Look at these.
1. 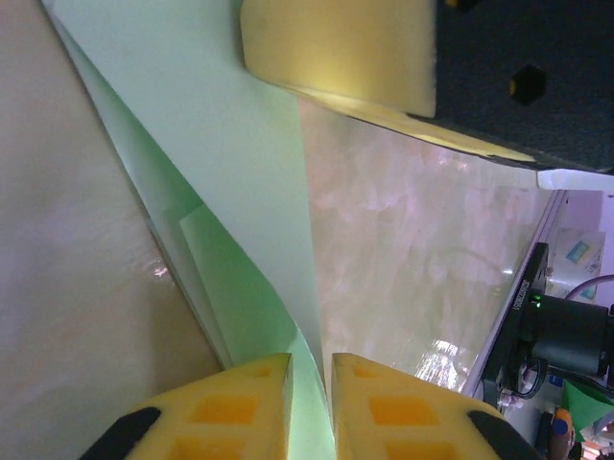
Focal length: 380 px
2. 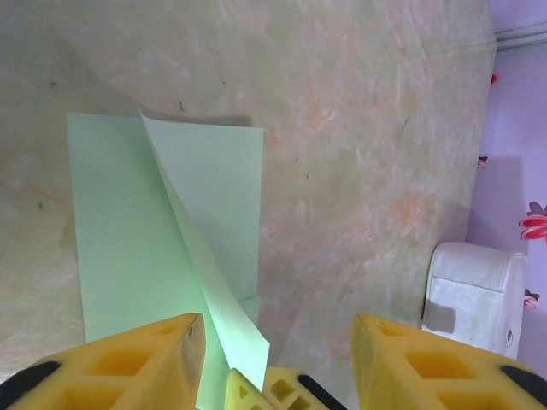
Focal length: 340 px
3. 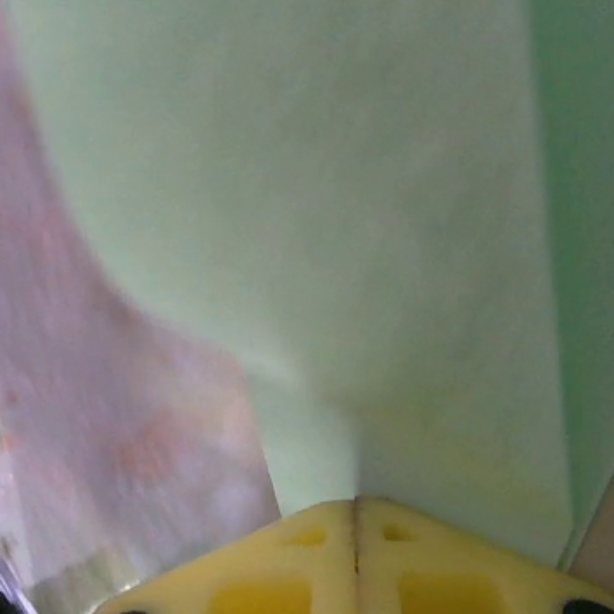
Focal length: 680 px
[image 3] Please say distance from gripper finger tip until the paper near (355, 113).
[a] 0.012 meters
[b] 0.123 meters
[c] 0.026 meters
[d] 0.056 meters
d
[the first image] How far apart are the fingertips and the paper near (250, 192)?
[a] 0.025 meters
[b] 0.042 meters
b
